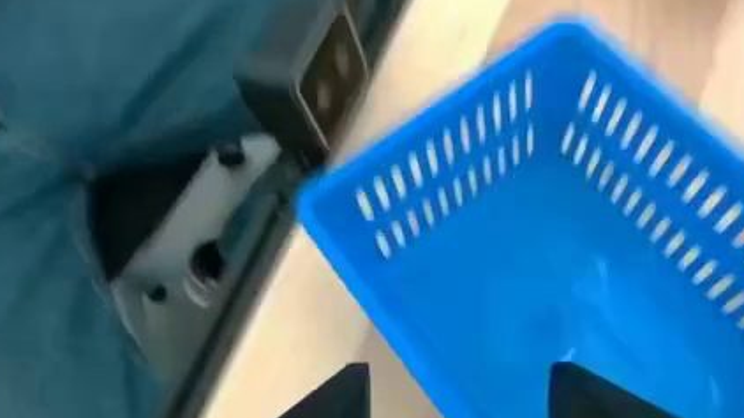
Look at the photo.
Question: how far ahead of the gripper tips is the blue basket at <552, 230> along its axis
[mm] Return JSON.
Answer: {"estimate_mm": 119}

Question: Tell me the sideways distance I'd have to cover to line up with the blue basket at <552, 230>. [mm] Return JSON. Positive means right.
Answer: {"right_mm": 46}

